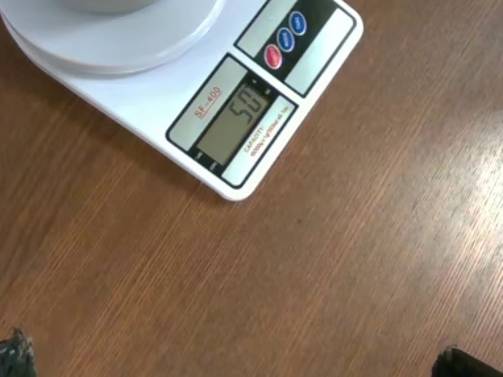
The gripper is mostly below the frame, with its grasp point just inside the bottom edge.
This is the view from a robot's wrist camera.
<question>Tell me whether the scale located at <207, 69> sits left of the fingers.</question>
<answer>Yep</answer>
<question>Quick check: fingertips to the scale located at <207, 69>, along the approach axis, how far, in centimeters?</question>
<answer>20.6 cm</answer>
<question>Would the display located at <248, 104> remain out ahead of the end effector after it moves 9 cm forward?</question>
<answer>Yep</answer>
